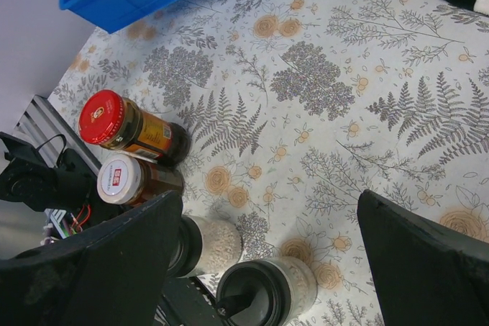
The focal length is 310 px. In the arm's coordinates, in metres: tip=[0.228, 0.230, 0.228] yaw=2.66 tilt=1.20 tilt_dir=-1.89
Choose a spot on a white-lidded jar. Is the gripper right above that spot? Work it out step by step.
White-lidded jar: pixel (134, 180)
Where the gripper would land: (350, 226)
Error right in the image ≈ -0.230 m
Error up in the image ≈ 0.055 m
Image right, in the arm's axes = (cos(yaw), sin(yaw)) = (cos(2.66), sin(2.66)) = (-0.886, 0.463)
Image up, in the arm's axes = (-sin(yaw), cos(yaw)) = (-0.463, -0.886)
Move = error right × image right + error up × image up = -0.230 × (-0.886, 0.463) + 0.055 × (-0.463, -0.886) = (0.178, -0.155) m
New position = tip + move = (0.228, 0.230) + (0.178, -0.155) = (0.406, 0.075) m
Length of the move = √(0.178² + (-0.155)²) = 0.236 m
Lined up (within 0.02 m)? 0.236 ≥ 0.02, so no
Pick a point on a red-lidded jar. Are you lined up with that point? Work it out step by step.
Red-lidded jar: pixel (117, 127)
Where the gripper would land: (350, 226)
Error right in the image ≈ -0.224 m
Error up in the image ≈ 0.106 m
Image right, in the arm's axes = (cos(yaw), sin(yaw)) = (cos(2.66), sin(2.66)) = (-0.886, 0.463)
Image up, in the arm's axes = (-sin(yaw), cos(yaw)) = (-0.463, -0.886)
Move = error right × image right + error up × image up = -0.224 × (-0.886, 0.463) + 0.106 × (-0.463, -0.886) = (0.149, -0.198) m
New position = tip + move = (0.228, 0.230) + (0.149, -0.198) = (0.377, 0.032) m
Length of the move = √(0.149² + (-0.198)²) = 0.248 m
Lined up (within 0.02 m)? 0.248 ≥ 0.02, so no
